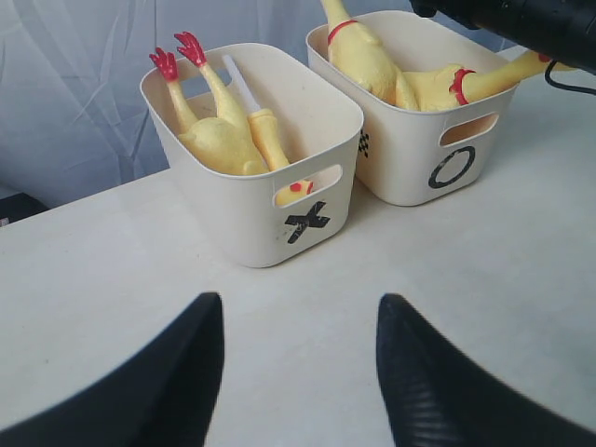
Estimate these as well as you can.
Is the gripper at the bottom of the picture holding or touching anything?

No, its two dark fingers are open with nothing between them.

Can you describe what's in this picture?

Two cream-coloured bins, one marked with a black X and the other with a black O, hold yellow rubber chickens on a pale tabletop, with dark gripper fingers in the foreground and part of a black device at the upper right.

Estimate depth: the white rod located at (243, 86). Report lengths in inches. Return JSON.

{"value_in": 22.8}

